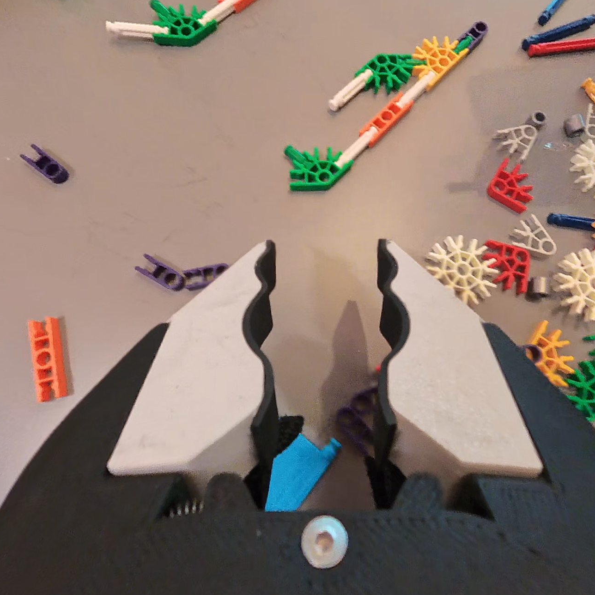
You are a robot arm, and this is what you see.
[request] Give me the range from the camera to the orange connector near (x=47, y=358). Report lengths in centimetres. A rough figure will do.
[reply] 19 cm
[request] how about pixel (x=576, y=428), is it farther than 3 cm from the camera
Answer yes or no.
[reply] yes
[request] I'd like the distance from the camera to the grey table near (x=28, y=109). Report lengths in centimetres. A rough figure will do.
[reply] 22 cm
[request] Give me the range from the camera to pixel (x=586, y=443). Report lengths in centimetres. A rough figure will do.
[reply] 6 cm
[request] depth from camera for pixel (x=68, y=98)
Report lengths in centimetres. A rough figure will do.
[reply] 22 cm
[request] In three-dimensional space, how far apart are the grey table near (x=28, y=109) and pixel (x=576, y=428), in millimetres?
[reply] 280 mm
